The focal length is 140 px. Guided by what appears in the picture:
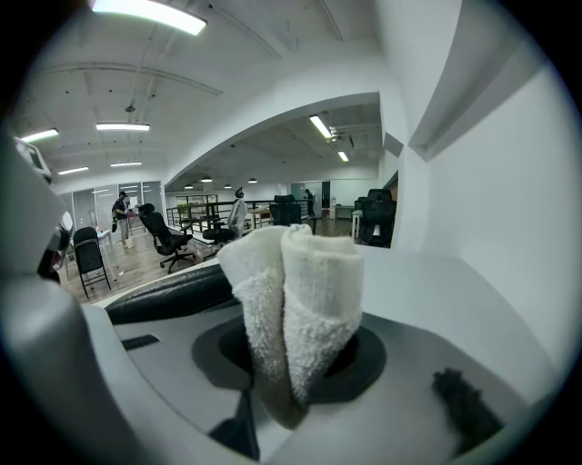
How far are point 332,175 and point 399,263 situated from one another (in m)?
5.364

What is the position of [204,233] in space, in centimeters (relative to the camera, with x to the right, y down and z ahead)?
(-151.1, -1.6, 207.7)

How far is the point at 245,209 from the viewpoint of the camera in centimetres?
222.8

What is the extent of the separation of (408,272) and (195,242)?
4.406 m

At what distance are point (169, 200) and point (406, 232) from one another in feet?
24.419

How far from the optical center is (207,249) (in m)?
2.795

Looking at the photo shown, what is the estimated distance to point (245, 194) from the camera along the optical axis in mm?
5251

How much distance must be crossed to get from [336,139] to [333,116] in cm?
65.7

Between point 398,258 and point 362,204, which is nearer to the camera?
point 398,258

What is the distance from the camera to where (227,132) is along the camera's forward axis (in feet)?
6.612

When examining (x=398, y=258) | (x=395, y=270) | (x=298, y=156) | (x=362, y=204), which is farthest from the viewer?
(x=298, y=156)

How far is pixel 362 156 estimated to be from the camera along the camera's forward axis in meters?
4.671

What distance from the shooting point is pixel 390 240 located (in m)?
1.813

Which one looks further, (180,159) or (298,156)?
(298,156)

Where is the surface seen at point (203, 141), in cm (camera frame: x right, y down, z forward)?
(-212.0, -220.9, 249.9)

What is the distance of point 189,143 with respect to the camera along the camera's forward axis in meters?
2.894

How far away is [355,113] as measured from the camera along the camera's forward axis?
8.487 ft
